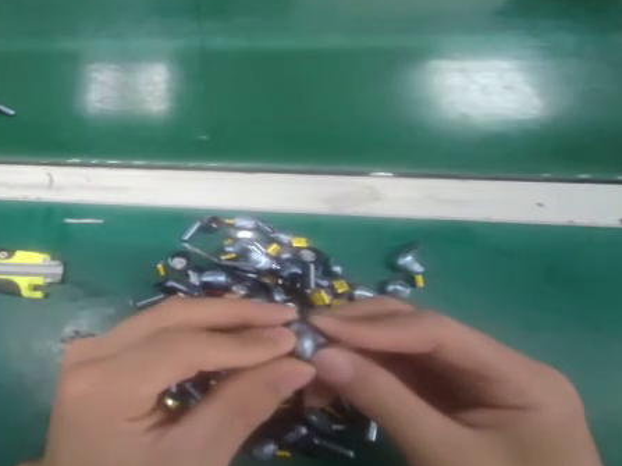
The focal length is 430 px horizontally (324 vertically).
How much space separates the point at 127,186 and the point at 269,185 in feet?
0.370

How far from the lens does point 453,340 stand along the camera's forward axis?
8.40 inches

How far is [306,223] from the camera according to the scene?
14.34 inches

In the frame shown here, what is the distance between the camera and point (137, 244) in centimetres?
31.7

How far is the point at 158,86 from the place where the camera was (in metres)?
2.746

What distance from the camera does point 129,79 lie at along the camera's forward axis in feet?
8.862

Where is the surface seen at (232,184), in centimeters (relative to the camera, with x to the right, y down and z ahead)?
(-5.4, -4.6, 36.2)

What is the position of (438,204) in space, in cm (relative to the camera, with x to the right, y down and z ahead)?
(8.6, -3.1, 39.7)

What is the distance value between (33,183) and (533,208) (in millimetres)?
374

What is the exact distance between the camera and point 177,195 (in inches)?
13.54

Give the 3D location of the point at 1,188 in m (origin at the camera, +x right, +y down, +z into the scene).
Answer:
(-0.235, -0.032, 0.298)

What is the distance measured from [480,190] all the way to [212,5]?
1.746 meters

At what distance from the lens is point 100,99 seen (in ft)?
9.954

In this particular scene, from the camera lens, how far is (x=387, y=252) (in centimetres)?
37.3

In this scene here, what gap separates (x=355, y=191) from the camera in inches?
15.21
